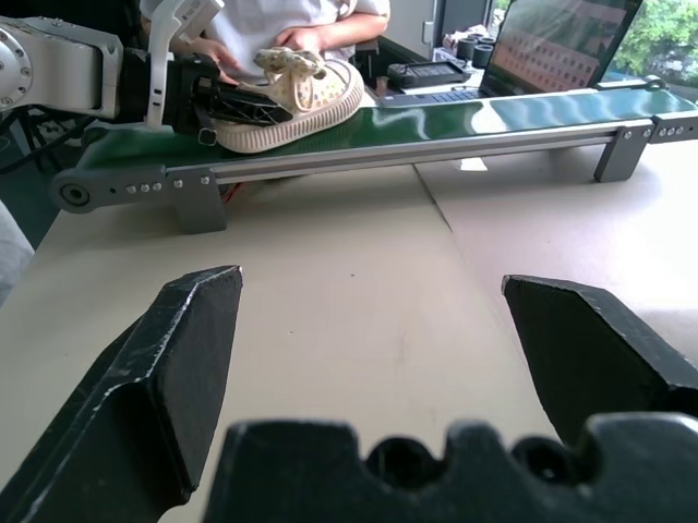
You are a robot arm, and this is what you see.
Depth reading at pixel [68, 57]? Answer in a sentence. The camera sees pixel [68, 57] at a depth of 11.3 in.
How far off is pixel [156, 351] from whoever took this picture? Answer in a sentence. Measured from the camera, pixel [156, 351] is 2.4 in away.
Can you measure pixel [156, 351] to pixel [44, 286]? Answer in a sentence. A string stretched from pixel [156, 351] to pixel [44, 286] would measure 14.2 in.
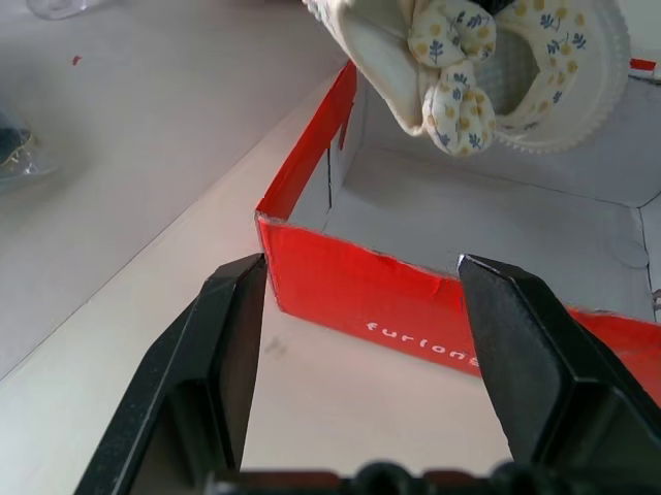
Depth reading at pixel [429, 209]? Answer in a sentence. The camera sees pixel [429, 209] at a depth of 9.6 in.
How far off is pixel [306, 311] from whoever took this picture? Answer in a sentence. Measured from the camera, pixel [306, 311] is 7.7 in away.
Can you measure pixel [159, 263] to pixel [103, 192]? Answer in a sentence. A string stretched from pixel [159, 263] to pixel [103, 192] would measure 3.0 in.
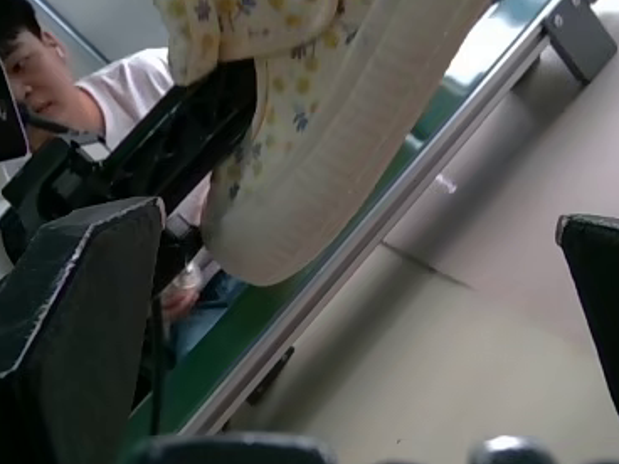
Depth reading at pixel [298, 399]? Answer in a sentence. The camera sees pixel [298, 399] at a depth of 19.0 in.
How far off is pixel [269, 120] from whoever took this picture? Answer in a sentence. Measured from the camera, pixel [269, 120] is 7.8 in away.
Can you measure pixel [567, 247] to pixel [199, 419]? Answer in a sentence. A string stretched from pixel [567, 247] to pixel [199, 419] would measure 13.4 in.
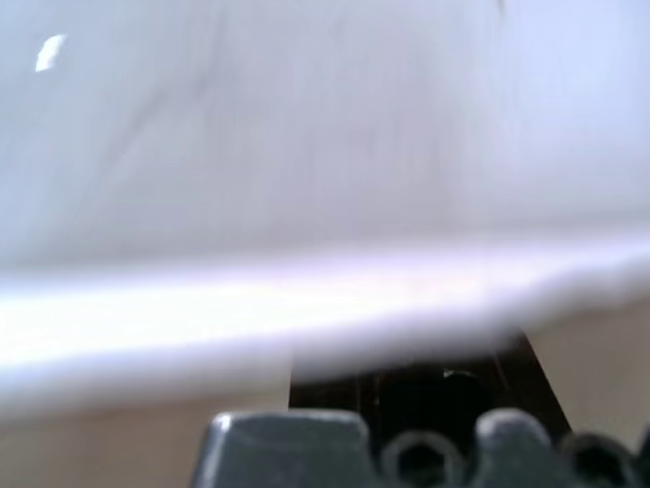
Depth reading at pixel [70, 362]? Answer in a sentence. The camera sees pixel [70, 362] at a depth of 5.1 in.
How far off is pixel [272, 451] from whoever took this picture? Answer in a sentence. Measured from the camera, pixel [272, 451] is 1.9 in away.
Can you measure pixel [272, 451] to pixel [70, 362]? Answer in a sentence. A string stretched from pixel [272, 451] to pixel [70, 362] would measure 3.9 in.
